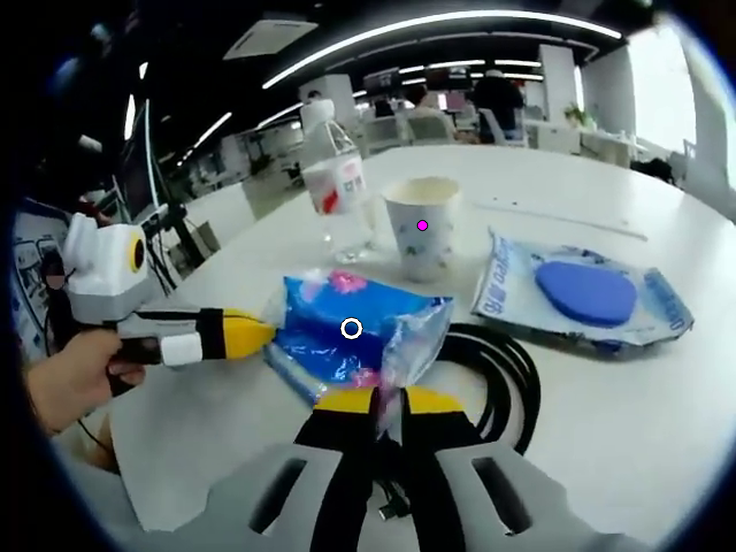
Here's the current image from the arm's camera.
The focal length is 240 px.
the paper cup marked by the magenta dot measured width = 2 inches
